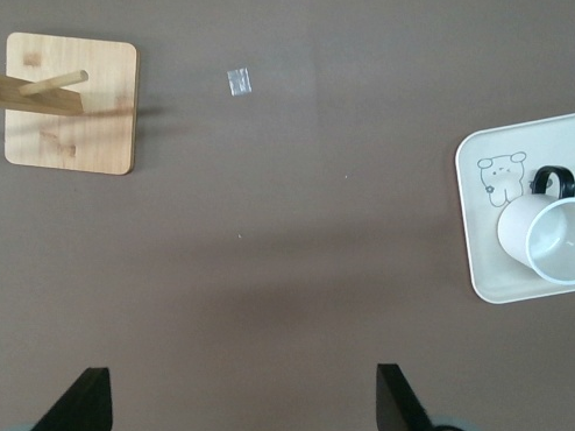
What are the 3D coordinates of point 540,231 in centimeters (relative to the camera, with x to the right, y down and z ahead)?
(31.6, 1.9, 56.9)

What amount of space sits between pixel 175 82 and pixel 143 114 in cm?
5.6

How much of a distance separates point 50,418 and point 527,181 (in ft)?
1.909

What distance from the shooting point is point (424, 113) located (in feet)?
1.811

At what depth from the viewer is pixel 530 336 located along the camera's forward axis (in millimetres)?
595

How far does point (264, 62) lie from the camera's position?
0.543 meters

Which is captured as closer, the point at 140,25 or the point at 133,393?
the point at 140,25

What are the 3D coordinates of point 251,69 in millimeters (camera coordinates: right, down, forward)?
(-43, -178, 545)

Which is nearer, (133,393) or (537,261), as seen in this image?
(537,261)

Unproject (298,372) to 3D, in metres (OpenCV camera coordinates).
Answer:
(0.014, 0.208, 0.604)

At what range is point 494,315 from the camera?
59.1cm

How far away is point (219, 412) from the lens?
61.4cm

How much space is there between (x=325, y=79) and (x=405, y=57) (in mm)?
100

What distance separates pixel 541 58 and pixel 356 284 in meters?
0.354

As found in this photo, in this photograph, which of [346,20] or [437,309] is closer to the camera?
[346,20]

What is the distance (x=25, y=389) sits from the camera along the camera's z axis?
611 millimetres

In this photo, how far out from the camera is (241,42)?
540 mm

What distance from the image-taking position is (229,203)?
57.0 cm

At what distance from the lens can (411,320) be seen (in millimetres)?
592

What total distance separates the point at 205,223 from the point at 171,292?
104 mm

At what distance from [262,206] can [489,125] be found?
0.296 metres
